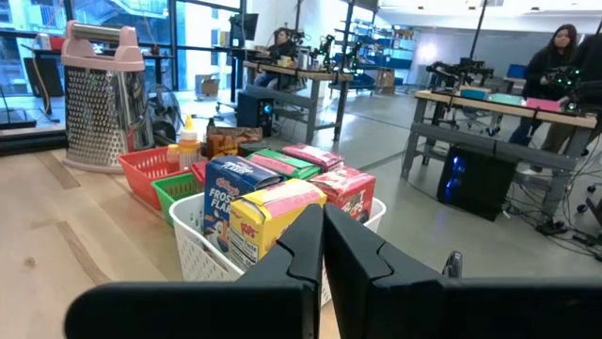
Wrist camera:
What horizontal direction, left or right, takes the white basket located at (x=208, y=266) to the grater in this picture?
Left
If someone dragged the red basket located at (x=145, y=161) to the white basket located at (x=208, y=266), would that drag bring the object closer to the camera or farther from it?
Closer
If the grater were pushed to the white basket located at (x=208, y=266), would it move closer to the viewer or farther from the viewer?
Closer
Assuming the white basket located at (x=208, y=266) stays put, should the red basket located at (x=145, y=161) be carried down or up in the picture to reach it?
Down
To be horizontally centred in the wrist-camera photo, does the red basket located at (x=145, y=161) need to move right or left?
Right
